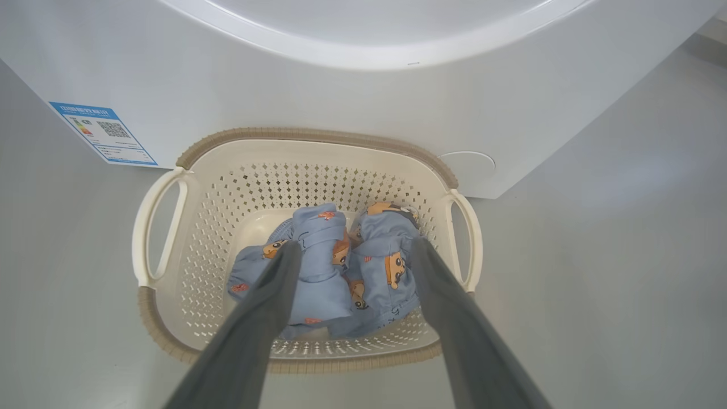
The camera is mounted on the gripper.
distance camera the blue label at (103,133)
The camera is separated from the blue label at (103,133) by 31.0 cm.
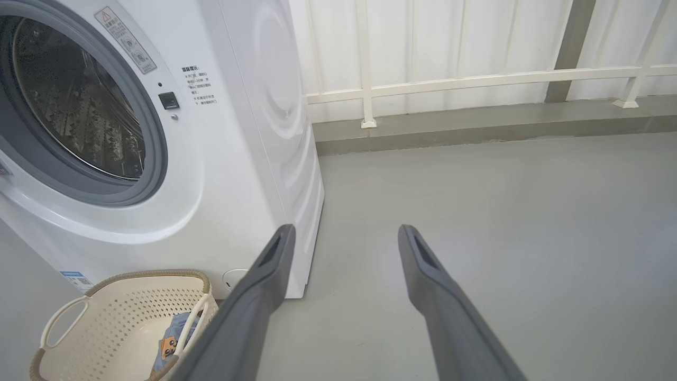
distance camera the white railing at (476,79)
The camera is separated from the white railing at (476,79) by 105.7 cm.
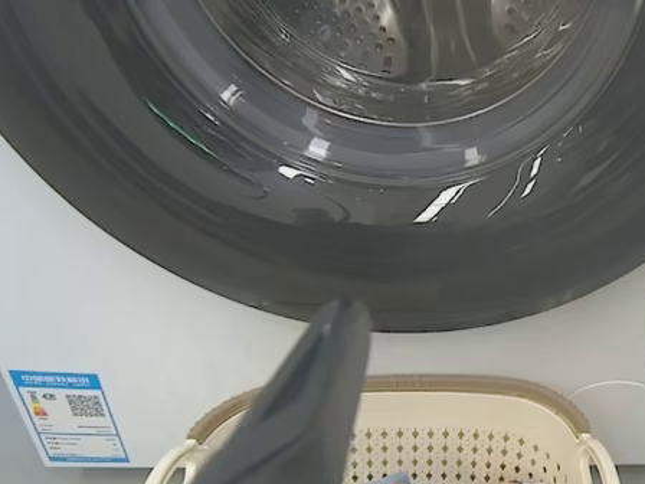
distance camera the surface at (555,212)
The camera is separated from the surface at (555,212) by 42.3 cm.
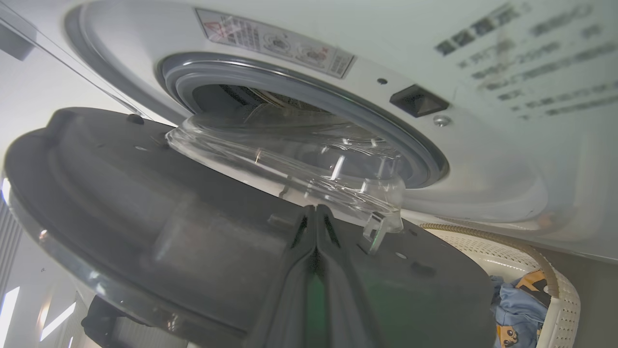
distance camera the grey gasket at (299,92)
The camera is separated from the grey gasket at (299,92) by 15.3 cm.
